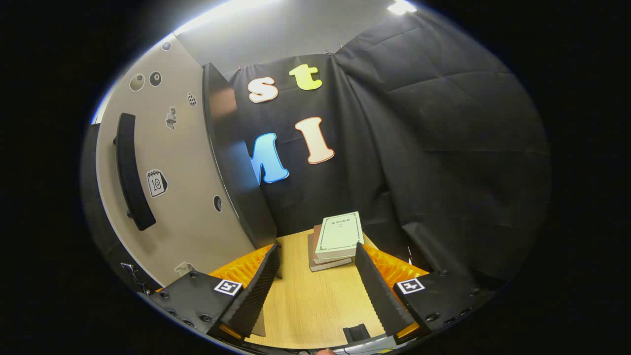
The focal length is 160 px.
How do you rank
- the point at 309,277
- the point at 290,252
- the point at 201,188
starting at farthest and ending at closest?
the point at 290,252 > the point at 309,277 > the point at 201,188

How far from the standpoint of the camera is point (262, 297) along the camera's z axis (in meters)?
0.078

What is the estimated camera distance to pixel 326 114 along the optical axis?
0.866m

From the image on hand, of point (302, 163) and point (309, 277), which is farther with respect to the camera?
point (302, 163)

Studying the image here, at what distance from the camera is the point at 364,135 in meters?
0.832

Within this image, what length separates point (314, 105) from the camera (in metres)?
0.847

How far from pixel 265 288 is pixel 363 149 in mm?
867

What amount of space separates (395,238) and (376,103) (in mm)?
905

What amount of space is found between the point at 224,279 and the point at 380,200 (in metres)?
0.909

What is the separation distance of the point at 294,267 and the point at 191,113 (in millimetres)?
693

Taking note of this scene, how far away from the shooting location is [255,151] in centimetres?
82.0

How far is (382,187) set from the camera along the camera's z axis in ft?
2.790

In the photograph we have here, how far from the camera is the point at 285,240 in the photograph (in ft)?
2.574

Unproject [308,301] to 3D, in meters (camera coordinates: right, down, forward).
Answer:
(-0.026, 0.433, 0.365)

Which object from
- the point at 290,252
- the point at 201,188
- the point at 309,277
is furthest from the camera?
the point at 290,252

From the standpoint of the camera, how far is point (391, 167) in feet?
2.563

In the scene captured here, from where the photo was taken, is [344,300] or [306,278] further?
[306,278]

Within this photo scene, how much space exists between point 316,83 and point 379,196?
899 millimetres

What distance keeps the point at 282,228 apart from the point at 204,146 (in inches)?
28.04

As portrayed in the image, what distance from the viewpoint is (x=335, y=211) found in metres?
0.933

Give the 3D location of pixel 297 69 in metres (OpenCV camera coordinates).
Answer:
(-0.132, -0.862, 0.813)

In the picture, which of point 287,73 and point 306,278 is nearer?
point 306,278

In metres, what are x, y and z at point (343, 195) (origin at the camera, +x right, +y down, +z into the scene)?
(0.163, 0.100, 0.925)
